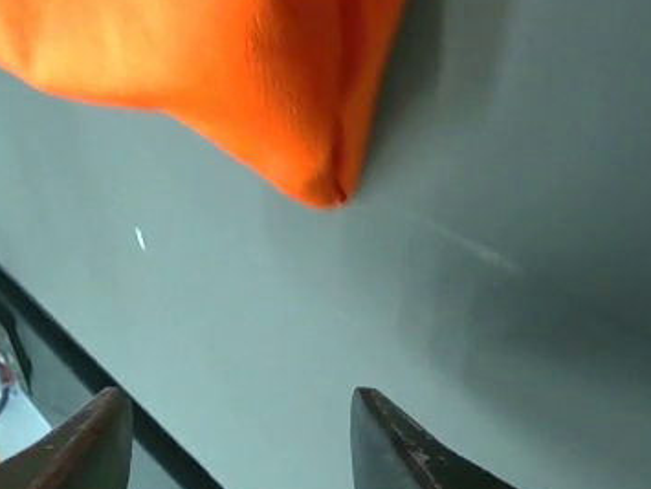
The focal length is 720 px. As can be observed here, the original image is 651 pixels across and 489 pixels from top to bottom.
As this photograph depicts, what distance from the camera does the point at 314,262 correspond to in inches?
6.83

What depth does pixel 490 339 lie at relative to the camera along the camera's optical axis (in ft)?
0.460

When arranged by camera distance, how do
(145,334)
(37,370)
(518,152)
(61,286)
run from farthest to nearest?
(37,370) → (61,286) → (145,334) → (518,152)

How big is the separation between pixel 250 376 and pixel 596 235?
0.140 metres

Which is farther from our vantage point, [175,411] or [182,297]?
[175,411]

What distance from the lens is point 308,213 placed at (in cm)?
16.6

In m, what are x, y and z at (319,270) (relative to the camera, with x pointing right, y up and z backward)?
(-0.002, -0.006, -0.173)

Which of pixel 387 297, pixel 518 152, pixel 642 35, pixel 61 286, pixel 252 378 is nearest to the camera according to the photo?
pixel 642 35

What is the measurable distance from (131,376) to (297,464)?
4.99 inches

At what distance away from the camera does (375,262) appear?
0.157 meters

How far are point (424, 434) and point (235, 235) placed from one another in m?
0.096

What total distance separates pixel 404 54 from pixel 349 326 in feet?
0.236

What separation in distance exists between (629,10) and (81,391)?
14.92 inches

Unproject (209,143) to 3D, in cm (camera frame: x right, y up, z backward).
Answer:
(-3.0, 2.6, -18.4)

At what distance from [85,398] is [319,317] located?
274mm

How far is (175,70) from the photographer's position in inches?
4.68

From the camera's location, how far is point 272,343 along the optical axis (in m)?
0.208

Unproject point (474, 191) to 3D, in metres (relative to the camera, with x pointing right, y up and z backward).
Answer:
(0.025, 0.009, -0.128)

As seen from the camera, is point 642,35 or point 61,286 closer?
point 642,35

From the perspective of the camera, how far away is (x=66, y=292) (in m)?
0.348

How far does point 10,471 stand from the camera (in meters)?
0.092

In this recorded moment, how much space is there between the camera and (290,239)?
0.176 metres

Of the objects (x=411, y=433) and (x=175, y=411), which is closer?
(x=411, y=433)
